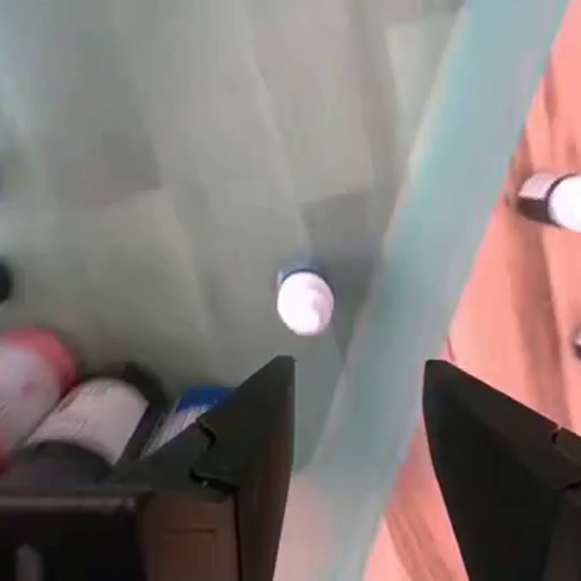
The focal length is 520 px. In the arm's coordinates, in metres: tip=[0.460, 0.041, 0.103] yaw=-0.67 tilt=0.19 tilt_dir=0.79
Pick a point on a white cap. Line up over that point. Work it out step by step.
White cap: pixel (305, 291)
Where the gripper would land: (343, 308)
Offset right in the picture ~ -0.014 m
Offset up in the picture ~ 0.012 m
Picture right, in the arm's axes = (cos(yaw), sin(yaw)) = (cos(-0.67), sin(-0.67)) = (0.784, -0.621)
Picture up, in the arm's axes = (-sin(yaw), cos(yaw)) = (0.621, 0.784)
Move = offset right * picture right + offset up * picture up = -0.014 * (0.784, -0.621) + 0.012 * (0.621, 0.784) = (-0.004, 0.018) m
Goal = tip + move = (0.460, 0.041) + (-0.004, 0.018) = (0.456, 0.059) m
Length of the move = sqrt((-0.004)**2 + 0.018**2) = 0.018 m
Lined up before moving (within 0.02 m)? 0.018 < 0.02, so yes
